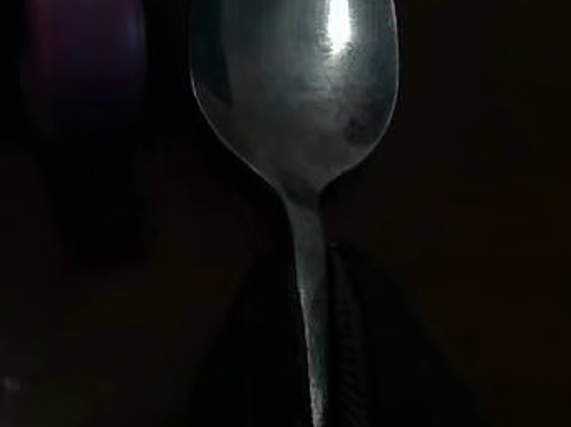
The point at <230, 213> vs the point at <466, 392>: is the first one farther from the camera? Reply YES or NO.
YES
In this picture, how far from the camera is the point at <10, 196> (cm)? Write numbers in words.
Ten centimetres
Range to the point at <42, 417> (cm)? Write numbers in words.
Ten centimetres
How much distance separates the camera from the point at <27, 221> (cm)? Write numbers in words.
Ten centimetres
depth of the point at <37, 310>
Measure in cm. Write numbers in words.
Ten centimetres
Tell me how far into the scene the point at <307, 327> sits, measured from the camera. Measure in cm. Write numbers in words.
Nine centimetres
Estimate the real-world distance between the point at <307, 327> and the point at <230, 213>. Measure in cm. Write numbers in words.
Two centimetres
